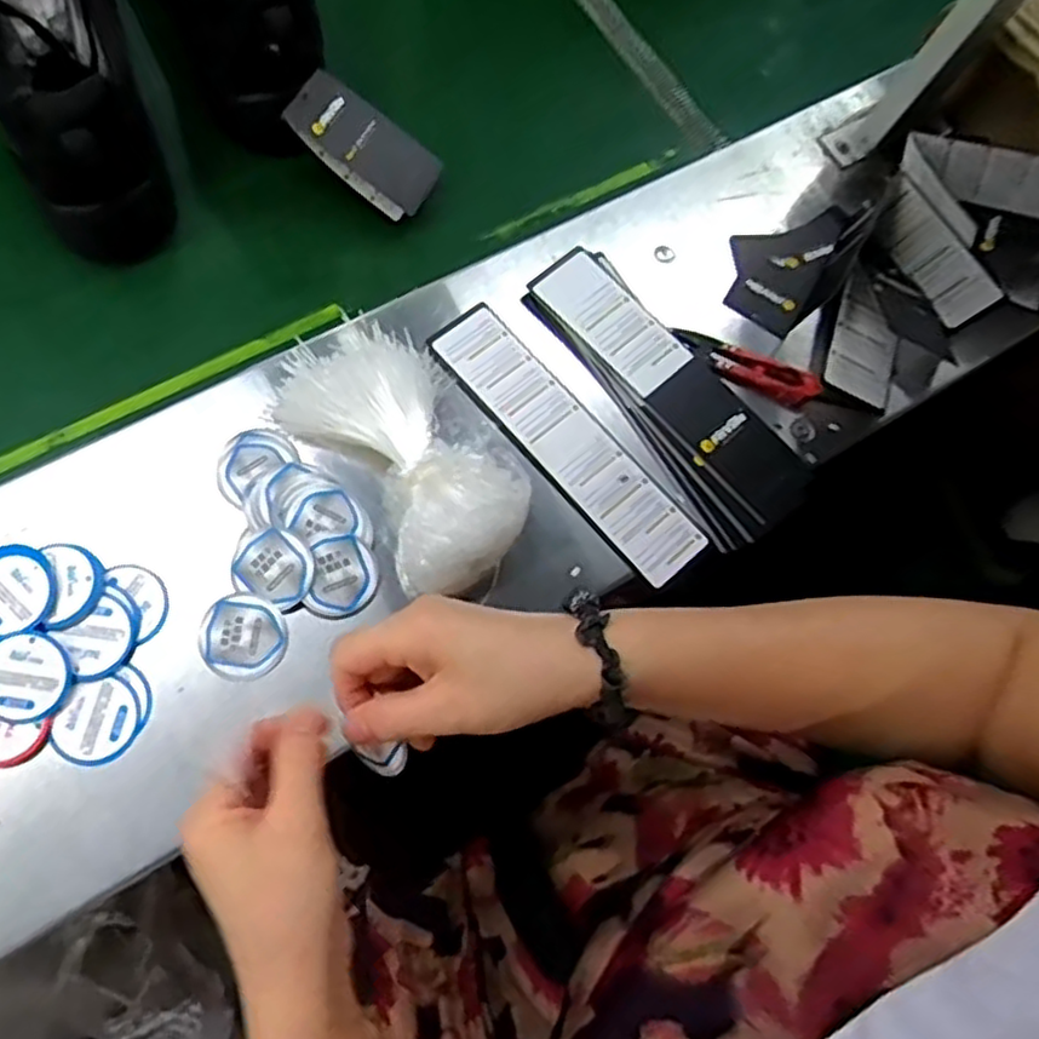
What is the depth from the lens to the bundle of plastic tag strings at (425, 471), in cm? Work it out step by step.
Edge pixels: (307, 349), (485, 585)
Actual span across the line of sight ≈ 17.6 cm
Apparent span = √((485 − 307)² + (585 − 349)²) = 296 px
Focal length ≈ 810 px
Depth = focal length × actual span / apparent span = 810 × 17.6 / 296 = 48.2 cm
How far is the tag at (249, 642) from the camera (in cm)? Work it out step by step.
Edge pixels: (199, 637), (288, 637)
Actual span across the line of sight ≈ 5.1 cm
Apparent span = 288 − 199 = 89 px
Depth = focal length × actual span / apparent span = 810 × 5.1 / 89 = 46.4 cm
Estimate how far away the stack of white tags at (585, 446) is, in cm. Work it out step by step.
Edge pixels: (455, 321), (685, 567)
Actual span across the line of sight ≈ 21.4 cm
Apparent span = √((685 − 455)² + (567 − 321)²) = 337 px
Depth = focal length × actual span / apparent span = 810 × 21.4 / 337 = 51.4 cm
